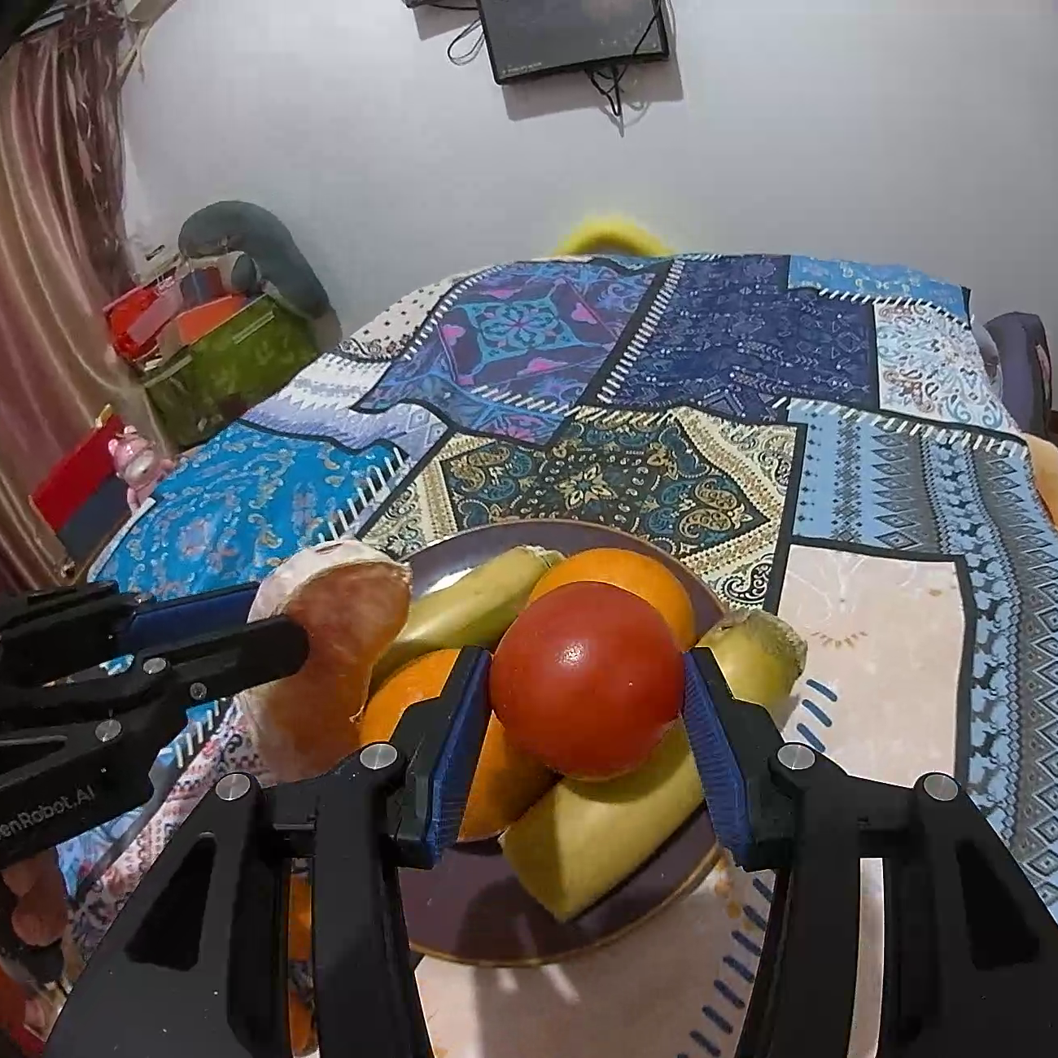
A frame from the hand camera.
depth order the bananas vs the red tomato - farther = the bananas
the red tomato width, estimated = 44 mm
